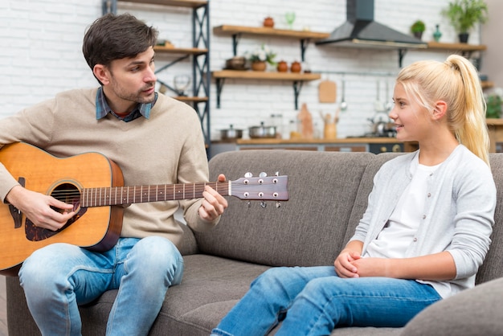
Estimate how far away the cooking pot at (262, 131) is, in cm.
610.9
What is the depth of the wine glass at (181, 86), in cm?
617.2
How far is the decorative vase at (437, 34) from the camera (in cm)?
748.8
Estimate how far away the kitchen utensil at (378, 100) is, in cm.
721.5
